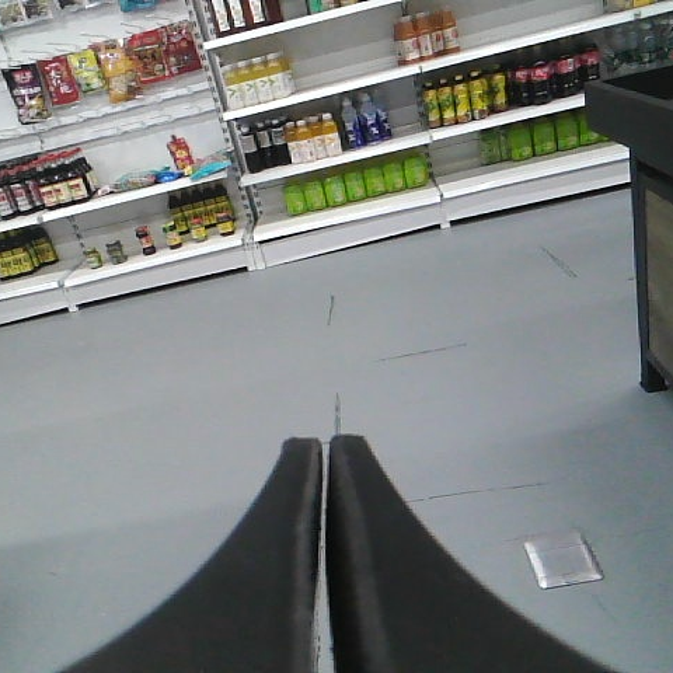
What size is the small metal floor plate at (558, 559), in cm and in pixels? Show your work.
Actual size ≈ 11.3 cm
Edges: (532, 564), (592, 553)
Size in pixels = sqrt((592 - 532)^2 + (564 - 553)^2) = 61 px
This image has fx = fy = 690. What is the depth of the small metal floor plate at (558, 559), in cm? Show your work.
Depth = focal length * actual size / size in pixels = 690 * 11.3 / 61 = 127.8 cm
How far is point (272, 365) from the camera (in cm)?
232.5
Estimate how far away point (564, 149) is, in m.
3.28
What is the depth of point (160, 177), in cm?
329.6
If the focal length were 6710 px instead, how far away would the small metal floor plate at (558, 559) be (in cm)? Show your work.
Depth = focal length * actual size / size in pixels = 6710 * 11.3 / 61 = 1243.0 cm
